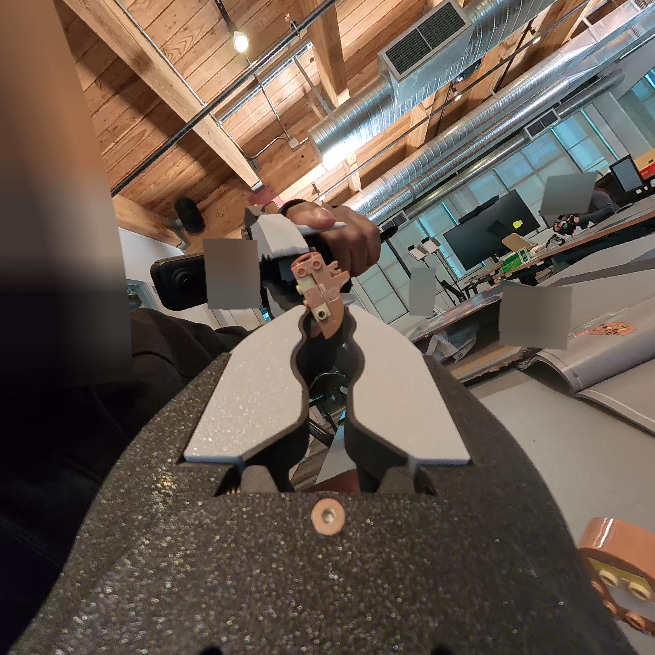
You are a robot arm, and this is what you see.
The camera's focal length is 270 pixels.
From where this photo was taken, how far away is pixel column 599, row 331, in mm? 238
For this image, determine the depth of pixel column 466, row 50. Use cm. 238.8
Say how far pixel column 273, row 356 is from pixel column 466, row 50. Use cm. 355.3
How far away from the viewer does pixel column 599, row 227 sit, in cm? 224.7
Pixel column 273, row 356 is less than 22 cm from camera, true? yes
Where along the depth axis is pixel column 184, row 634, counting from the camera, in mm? 37
